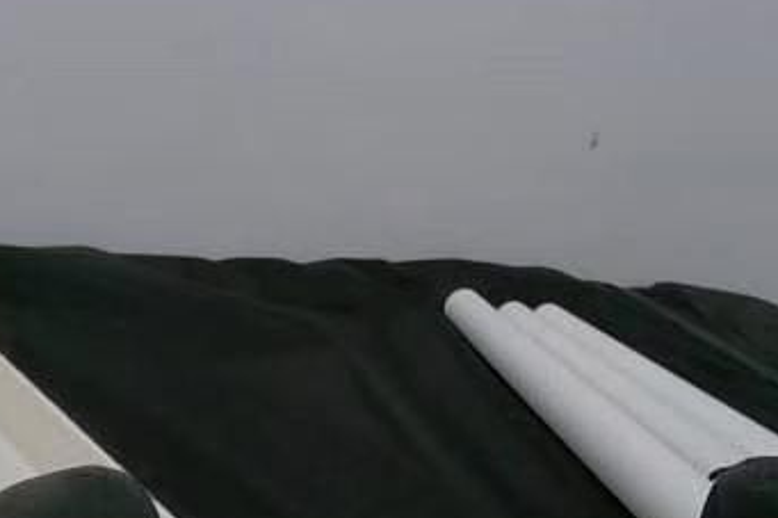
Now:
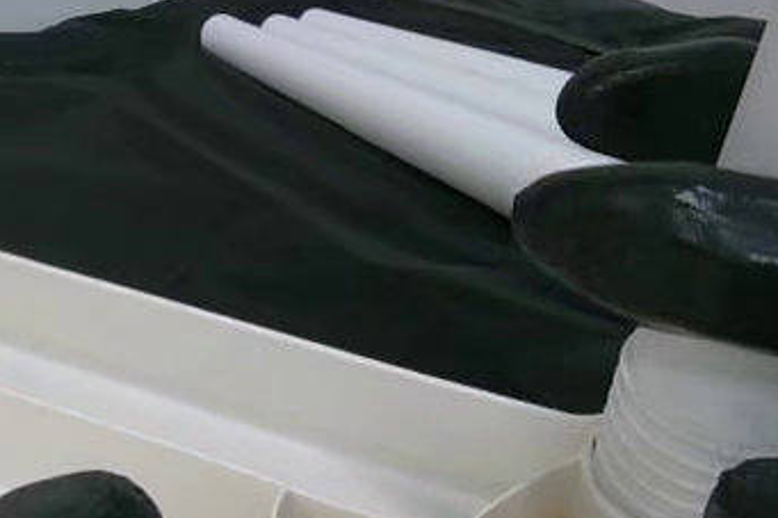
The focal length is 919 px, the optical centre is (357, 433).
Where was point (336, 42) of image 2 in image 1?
[560, 341]
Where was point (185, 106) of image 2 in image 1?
[408, 368]
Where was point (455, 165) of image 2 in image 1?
[641, 499]
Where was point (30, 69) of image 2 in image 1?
[286, 298]
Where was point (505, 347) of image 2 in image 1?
out of view
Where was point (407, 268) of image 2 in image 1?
out of view
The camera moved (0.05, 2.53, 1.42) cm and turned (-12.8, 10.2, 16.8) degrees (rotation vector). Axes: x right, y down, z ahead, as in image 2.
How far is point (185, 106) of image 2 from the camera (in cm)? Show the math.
Match in image 1: (408, 368)
Lens distortion: small
With the camera's turn undone = (408, 368) rotated by (12.8, -10.2, -16.8) degrees = (191, 168)
Shift in y = 168 - 106 = 62 px
Pixels from centre = 168 - 433 = -265 px
Depth = (focal length * move down - pixels from centre * move ahead) / shift = (919 * 2.53 - (-265) * 1.42) / 62 = (2325.07 - (-376.3)) / 62 = 2701.37 / 62 = 43.6 cm
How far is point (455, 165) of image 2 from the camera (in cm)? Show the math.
Match in image 1: (641, 499)
Lens distortion: small
With the camera's turn undone = (641, 499) rotated by (12.8, -10.2, -16.8) degrees = (451, 236)
Shift in y = 236 - 165 = 71 px
Pixels from centre = 236 - 433 = -197 px
Depth = (focal length * move down - pixels from centre * move ahead) / shift = (919 * 2.53 - (-197) * 1.42) / 71 = (2325.07 - (-279.74)) / 71 = 2604.81 / 71 = 36.7 cm
